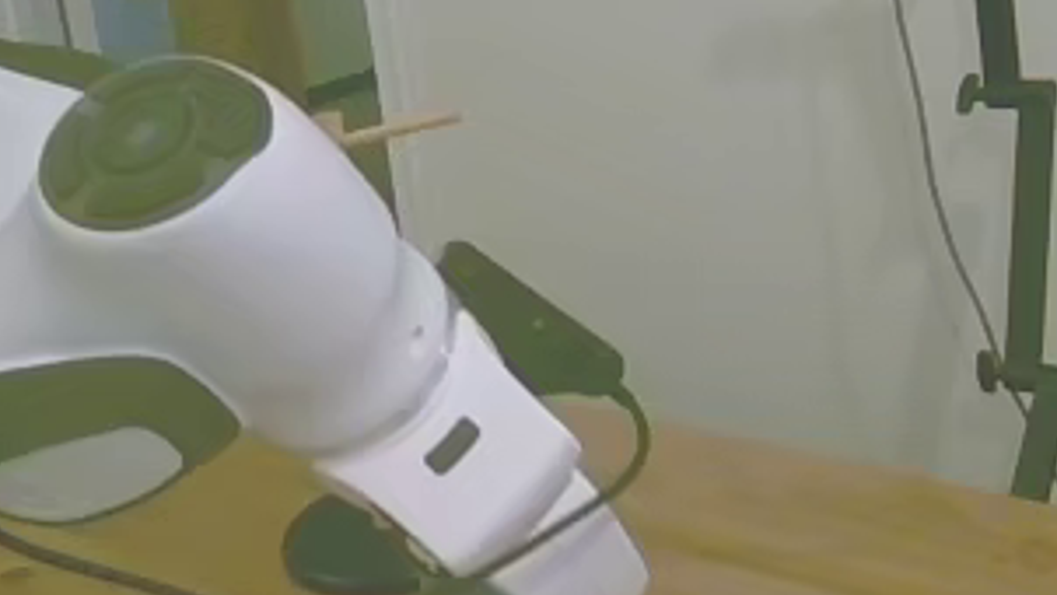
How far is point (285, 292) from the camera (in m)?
0.416
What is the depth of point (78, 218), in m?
0.400
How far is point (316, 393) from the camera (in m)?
0.455
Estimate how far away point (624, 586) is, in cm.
51.0
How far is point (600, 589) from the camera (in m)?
0.501
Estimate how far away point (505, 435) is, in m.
0.479
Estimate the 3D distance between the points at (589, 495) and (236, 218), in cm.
17.5
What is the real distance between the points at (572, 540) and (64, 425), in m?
0.181
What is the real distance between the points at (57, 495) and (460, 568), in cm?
13.6
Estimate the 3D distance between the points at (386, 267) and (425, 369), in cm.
4.7
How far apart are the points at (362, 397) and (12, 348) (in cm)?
11.4
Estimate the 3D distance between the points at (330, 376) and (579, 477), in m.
0.104
